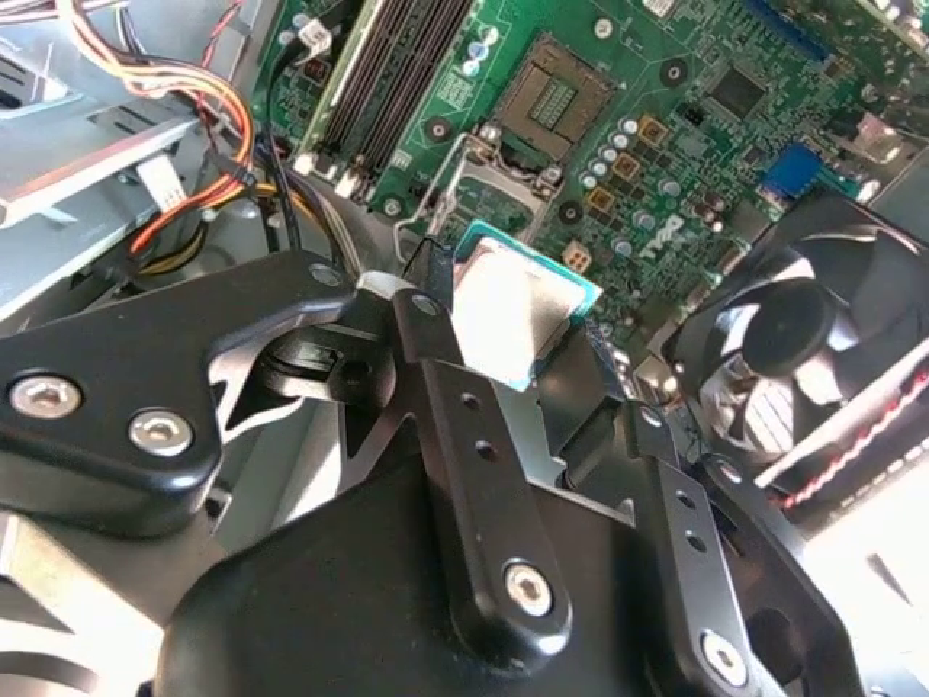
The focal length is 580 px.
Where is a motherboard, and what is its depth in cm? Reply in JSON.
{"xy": [633, 137], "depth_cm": 26.2}
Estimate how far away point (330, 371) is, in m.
0.108
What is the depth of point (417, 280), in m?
0.131
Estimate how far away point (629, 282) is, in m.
0.303
